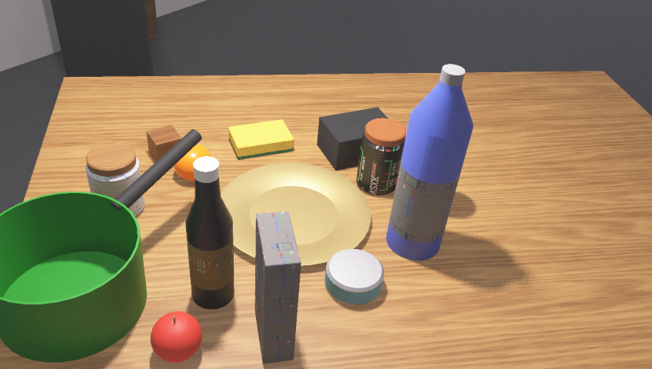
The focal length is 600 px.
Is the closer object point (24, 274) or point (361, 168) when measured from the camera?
point (24, 274)

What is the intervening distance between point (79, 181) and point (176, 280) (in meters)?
0.29

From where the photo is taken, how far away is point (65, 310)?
697 millimetres

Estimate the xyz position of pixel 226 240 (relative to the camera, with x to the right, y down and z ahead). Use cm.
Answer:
(-12.7, 7.1, 77.0)

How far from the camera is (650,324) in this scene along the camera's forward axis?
0.88 metres

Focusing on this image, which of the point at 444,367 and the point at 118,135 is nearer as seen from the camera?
the point at 444,367

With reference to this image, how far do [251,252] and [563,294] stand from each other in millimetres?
479

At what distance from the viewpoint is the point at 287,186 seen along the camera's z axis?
1.05 metres

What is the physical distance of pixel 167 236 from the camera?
3.088ft

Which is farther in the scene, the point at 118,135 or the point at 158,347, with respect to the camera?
the point at 118,135

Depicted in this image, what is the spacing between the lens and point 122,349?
2.544 ft

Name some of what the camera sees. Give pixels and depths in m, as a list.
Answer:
- bottle [210,239]: 0.753 m
- box [276,286]: 0.686 m
- can [354,276]: 0.860 m
- jar [380,156]: 1.003 m

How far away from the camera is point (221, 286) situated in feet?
2.67

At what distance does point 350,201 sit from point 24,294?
20.17 inches

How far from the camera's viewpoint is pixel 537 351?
82.6 cm

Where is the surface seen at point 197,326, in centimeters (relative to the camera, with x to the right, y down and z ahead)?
(-16.2, 17.8, 75.7)

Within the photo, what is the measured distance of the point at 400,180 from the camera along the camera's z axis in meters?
0.88

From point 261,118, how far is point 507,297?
602 millimetres
